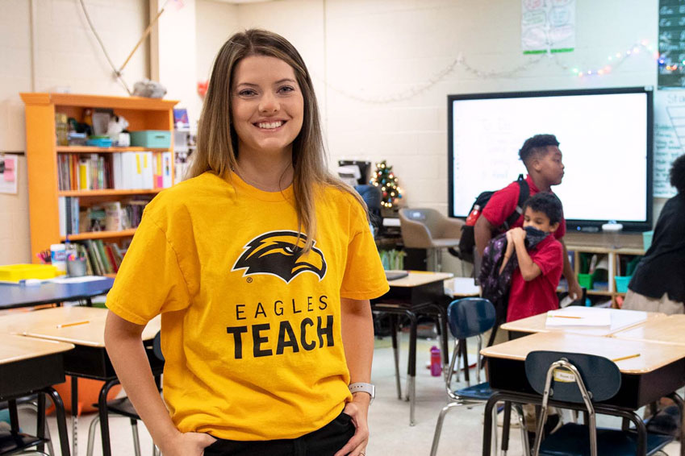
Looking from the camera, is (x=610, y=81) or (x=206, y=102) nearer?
(x=206, y=102)

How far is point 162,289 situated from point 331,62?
7.35 meters

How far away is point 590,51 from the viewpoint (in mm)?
7039

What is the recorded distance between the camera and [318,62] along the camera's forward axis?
337 inches

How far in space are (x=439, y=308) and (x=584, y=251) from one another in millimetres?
2269

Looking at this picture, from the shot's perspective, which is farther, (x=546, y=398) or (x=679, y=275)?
(x=679, y=275)

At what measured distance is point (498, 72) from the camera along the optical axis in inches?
293

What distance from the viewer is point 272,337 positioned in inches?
53.7

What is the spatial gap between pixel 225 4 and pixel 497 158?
3462mm

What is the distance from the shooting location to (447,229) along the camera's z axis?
7586 mm

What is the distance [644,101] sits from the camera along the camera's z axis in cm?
664

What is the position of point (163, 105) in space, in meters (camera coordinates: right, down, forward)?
(-1.54, -1.06, 7.07)

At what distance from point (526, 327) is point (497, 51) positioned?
15.0ft

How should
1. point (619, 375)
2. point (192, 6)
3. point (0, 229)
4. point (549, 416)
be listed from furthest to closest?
1. point (192, 6)
2. point (0, 229)
3. point (549, 416)
4. point (619, 375)

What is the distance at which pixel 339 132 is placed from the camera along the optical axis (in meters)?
8.47

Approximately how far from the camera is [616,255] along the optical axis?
667 cm

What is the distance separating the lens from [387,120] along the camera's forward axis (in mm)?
8156

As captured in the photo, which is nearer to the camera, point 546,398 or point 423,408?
point 546,398

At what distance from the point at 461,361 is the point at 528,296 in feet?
6.07

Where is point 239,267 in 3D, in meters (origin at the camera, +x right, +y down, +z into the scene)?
(-0.17, 0.07, 1.37)

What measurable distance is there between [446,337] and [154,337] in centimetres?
231

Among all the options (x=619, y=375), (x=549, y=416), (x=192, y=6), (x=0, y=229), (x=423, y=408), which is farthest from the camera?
(x=192, y=6)

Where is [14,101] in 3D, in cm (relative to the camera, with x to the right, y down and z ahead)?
(-257, -99, 642)
